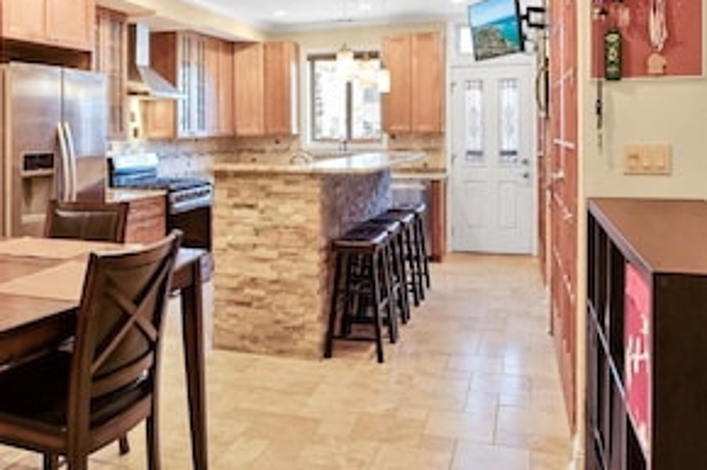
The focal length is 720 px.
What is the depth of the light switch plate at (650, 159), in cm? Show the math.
Opposite edges: (622, 159), (671, 159)
Actual size ~ 18.3 cm
Size in the image = 671 - 622 = 49 px
Distance from the camera = focal length * actual size / size in the image = 720 * 18.3 / 49 = 268.9 cm
